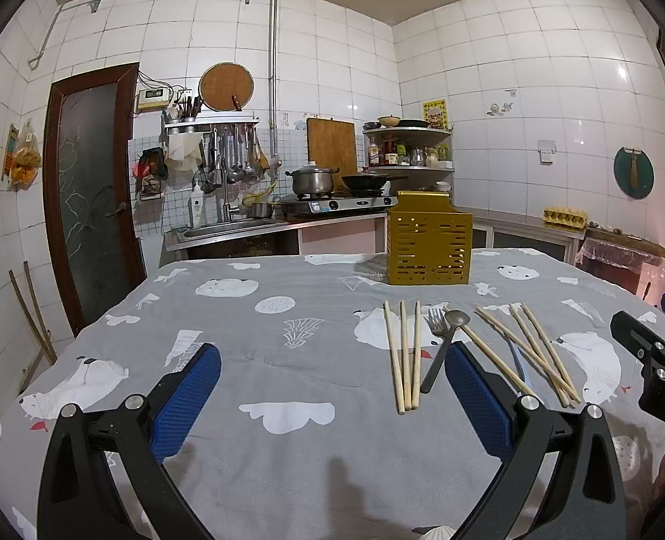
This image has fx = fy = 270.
For the spot at pixel x=243, y=165 and the spot at pixel x=492, y=410, how much farther from the camera is the first? Round it. approx. 1.5 m
What is the distance between the camera and the spot at pixel x=137, y=197? Round it. approx. 1.3 m
Tell me the distance between the camera and the spot at pixel x=440, y=219. Round it. approx. 0.4 m
need distance the spot at pixel x=440, y=219 to the spot at pixel x=184, y=129
Round it. approx. 1.5 m
